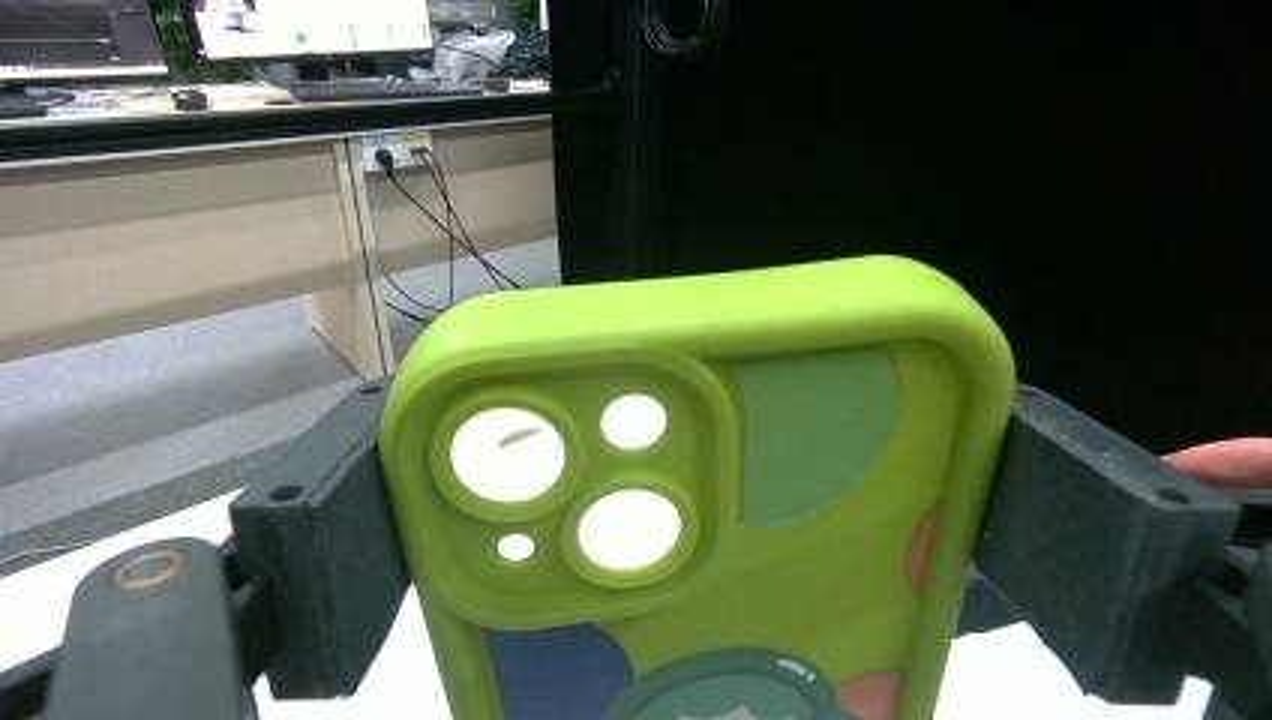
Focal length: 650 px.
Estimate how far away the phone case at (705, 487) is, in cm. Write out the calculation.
True size ≈ 7.7 cm
Edges: (391, 487), (985, 487)
Apparent size = 985 - 391 = 594 px
Distance from the camera = focal length * true size / apparent size = 650 * 7.7 / 594 = 8.4 cm
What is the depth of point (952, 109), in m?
0.966
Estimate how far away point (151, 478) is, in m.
1.471
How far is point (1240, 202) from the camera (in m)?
0.756
